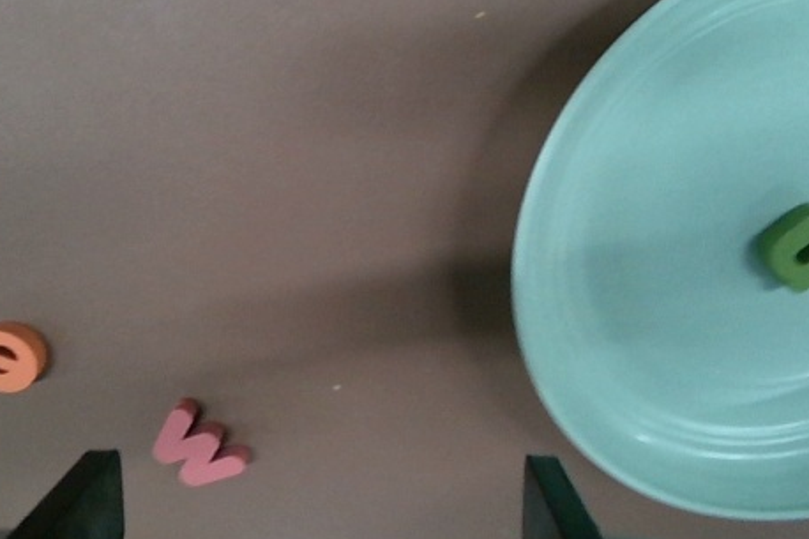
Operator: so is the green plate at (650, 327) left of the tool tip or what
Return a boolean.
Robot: False
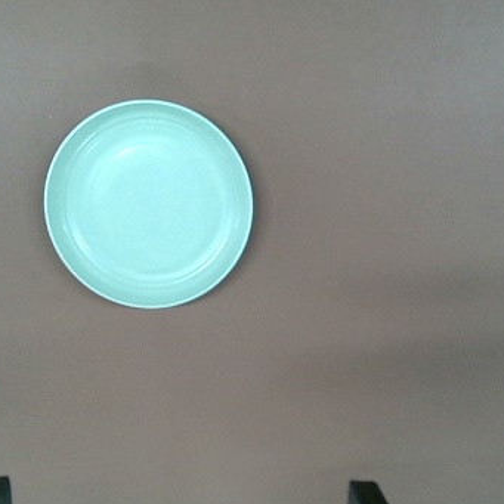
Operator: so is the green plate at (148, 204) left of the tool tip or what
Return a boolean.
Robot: True
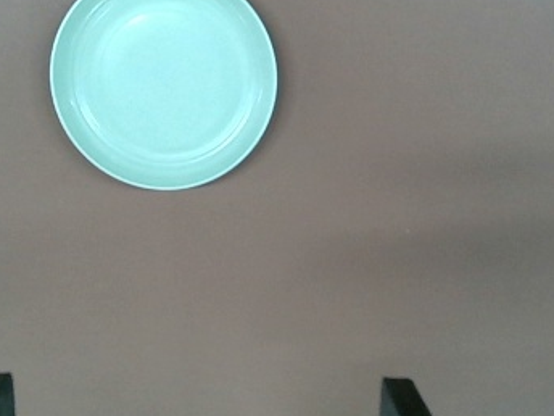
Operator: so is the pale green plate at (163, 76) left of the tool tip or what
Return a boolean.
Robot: True
